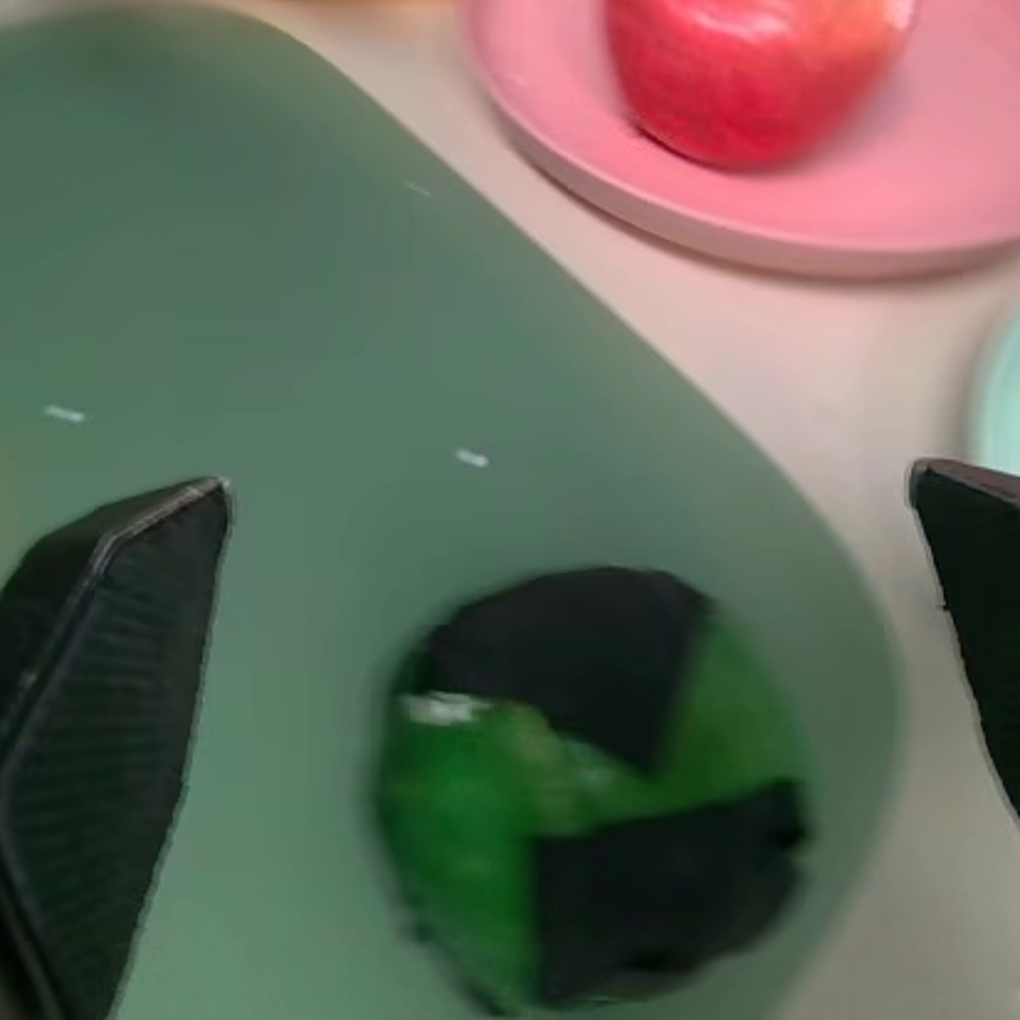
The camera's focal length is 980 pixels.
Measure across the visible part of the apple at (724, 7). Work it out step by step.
True size: about 7.9 cm
Edges: (606, 7), (915, 7)
Size in pixels = 915 - 606 = 309 px
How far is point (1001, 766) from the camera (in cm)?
8.4
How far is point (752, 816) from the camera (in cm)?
12.8
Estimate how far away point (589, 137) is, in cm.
27.4
